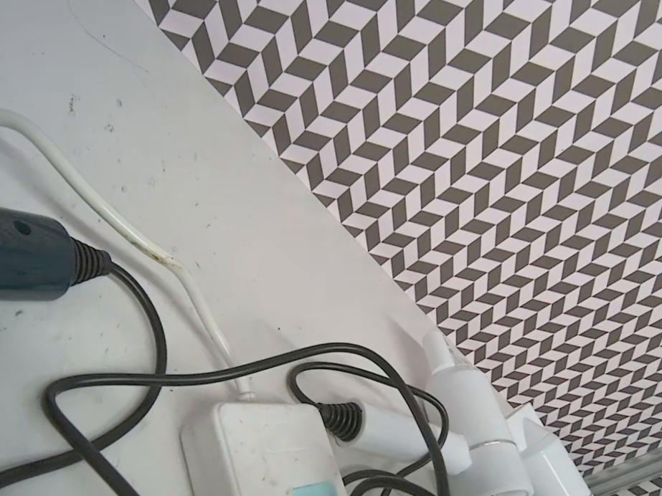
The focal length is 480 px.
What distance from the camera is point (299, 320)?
384mm

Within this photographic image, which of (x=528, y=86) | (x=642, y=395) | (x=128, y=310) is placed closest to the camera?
(x=128, y=310)

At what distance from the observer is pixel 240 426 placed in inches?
8.62

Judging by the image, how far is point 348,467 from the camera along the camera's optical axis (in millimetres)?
322

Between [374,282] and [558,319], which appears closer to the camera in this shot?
[374,282]

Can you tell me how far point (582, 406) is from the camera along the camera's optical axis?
0.768 metres

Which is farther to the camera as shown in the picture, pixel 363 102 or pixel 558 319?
pixel 558 319

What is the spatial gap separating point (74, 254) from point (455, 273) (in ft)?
1.635

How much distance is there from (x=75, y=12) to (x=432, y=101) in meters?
0.316

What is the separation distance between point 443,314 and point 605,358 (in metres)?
0.271

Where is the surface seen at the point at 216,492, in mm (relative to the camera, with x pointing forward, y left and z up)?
(201, 51, -104)

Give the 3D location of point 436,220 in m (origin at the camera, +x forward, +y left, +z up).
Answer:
(0.581, -0.124, 0.025)

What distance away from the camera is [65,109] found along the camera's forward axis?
0.309 m

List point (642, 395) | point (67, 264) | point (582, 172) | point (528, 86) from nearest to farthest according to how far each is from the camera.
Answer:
point (67, 264) → point (528, 86) → point (582, 172) → point (642, 395)

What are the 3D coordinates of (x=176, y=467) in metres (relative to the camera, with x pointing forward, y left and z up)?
(0.216, 0.074, -0.100)

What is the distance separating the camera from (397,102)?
0.513 meters

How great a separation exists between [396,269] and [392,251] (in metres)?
0.026

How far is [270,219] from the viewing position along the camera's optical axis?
443 millimetres

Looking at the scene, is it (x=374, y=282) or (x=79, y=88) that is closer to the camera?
(x=79, y=88)

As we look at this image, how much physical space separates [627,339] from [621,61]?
0.377 m

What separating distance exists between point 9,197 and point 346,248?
35.1 cm

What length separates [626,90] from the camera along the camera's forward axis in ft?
1.695

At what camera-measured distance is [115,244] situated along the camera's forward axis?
0.900 feet
